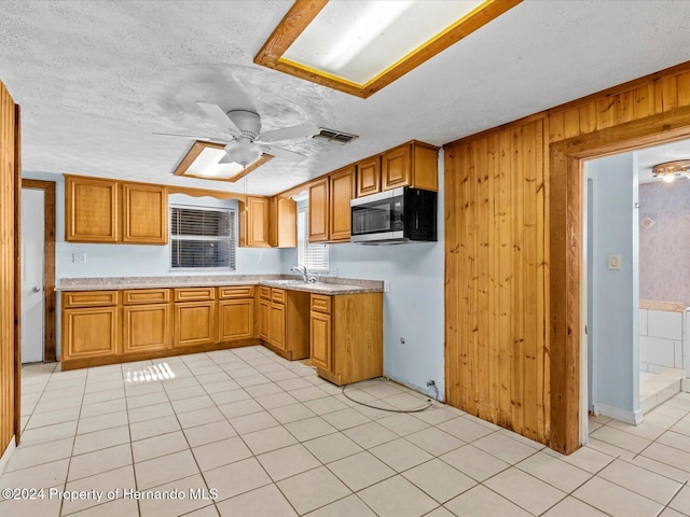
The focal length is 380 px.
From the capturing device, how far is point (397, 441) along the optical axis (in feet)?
8.52

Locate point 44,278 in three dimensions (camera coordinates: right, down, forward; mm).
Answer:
(-3646, 242, 4555)

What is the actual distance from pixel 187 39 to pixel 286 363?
3633 millimetres

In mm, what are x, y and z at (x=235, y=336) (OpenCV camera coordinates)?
(-1555, 1110, 5328)

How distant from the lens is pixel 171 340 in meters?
4.88

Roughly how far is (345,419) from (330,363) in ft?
2.73

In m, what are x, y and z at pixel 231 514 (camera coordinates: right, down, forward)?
(-0.56, 1.26, 1.85)

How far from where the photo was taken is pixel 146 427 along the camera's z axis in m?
2.82

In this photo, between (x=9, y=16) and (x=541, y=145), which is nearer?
(x=9, y=16)

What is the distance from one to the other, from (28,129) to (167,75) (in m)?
1.77

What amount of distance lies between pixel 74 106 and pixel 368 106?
6.51 ft

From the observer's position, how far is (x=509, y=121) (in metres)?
2.75

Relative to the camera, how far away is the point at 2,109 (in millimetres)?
2197

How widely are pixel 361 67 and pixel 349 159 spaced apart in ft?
5.73

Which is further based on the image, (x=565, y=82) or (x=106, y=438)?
(x=106, y=438)

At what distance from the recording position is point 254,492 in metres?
2.02

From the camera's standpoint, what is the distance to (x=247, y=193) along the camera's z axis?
5.71m

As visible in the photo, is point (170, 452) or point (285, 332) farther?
point (285, 332)

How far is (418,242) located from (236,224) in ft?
11.2

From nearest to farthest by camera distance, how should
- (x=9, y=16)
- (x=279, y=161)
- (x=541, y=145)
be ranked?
(x=9, y=16) < (x=541, y=145) < (x=279, y=161)

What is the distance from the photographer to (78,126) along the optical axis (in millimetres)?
2943

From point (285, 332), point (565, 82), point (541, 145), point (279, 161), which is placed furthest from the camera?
point (285, 332)

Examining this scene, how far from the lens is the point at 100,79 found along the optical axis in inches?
85.4
